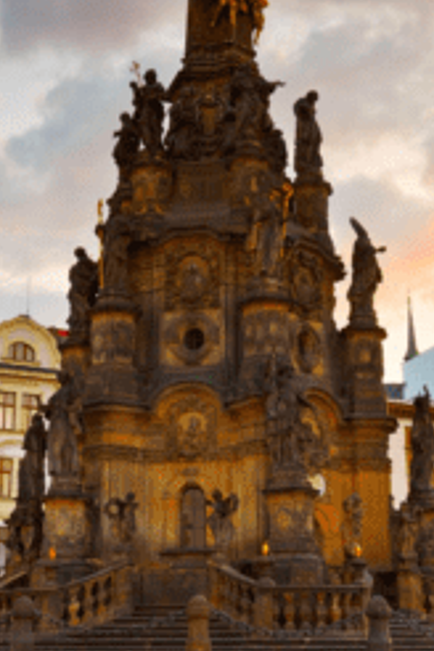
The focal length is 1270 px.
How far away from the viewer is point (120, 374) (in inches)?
1083

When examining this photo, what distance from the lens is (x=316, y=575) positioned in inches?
981

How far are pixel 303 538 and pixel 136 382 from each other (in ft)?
16.7

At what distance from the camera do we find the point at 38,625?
23.8 metres

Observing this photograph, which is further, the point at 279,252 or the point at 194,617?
the point at 279,252

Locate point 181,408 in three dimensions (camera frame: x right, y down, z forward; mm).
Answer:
(-765, 1753, 27459)

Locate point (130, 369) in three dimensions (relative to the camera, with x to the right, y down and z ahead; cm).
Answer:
(-186, 92, 2769)

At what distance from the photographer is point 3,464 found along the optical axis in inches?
2135

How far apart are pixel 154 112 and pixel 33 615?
1305 cm

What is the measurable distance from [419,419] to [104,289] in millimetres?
8275

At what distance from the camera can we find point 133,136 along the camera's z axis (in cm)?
3017

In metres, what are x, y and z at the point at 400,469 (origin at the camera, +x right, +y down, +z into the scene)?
(8.71, 6.74, 61.22)

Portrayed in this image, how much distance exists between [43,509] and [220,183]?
8.23 metres

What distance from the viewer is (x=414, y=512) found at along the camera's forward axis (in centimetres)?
2873

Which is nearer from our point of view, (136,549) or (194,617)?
(194,617)

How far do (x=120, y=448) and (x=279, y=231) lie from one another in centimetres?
569

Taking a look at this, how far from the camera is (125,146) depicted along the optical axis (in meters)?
30.2

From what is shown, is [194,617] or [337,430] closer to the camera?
[194,617]

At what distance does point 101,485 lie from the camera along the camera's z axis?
26.7 meters

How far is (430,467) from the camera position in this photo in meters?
30.3

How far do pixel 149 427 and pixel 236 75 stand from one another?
8.48 meters
